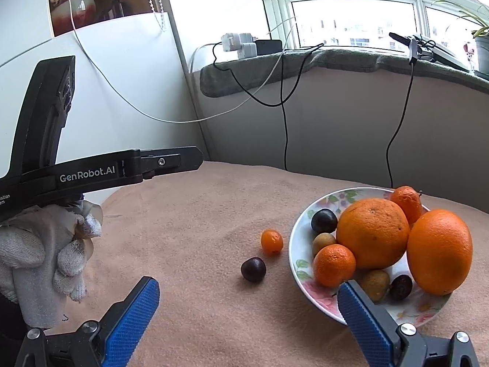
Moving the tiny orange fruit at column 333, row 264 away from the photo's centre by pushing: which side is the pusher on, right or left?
left
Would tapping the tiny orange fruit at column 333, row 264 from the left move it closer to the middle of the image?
no
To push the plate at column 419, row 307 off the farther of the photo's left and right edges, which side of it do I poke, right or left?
right
